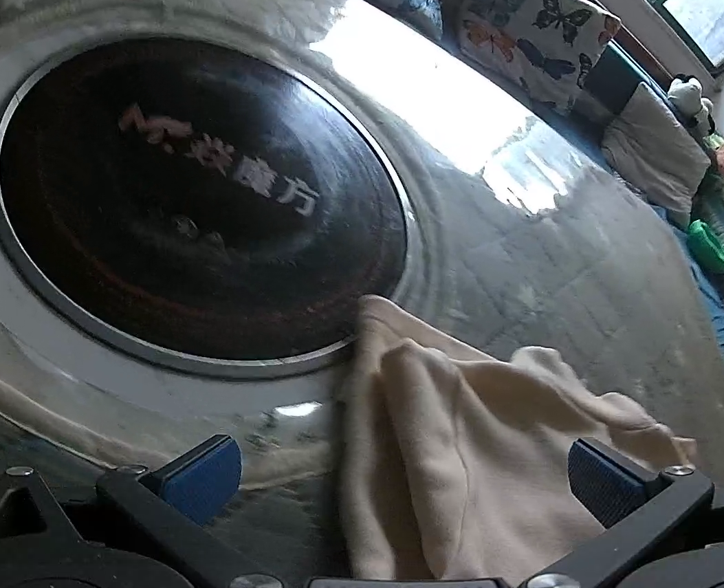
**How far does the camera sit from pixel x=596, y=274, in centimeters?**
It's about 41.8 cm away.

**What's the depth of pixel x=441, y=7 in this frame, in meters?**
The depth is 1.681 m.

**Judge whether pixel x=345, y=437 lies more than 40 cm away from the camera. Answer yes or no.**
No

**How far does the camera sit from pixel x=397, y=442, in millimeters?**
About 194 mm.

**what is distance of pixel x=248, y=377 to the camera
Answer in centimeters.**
Looks like 19.5 cm.

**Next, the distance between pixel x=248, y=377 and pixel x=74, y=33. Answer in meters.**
Somewhere around 0.234 m.

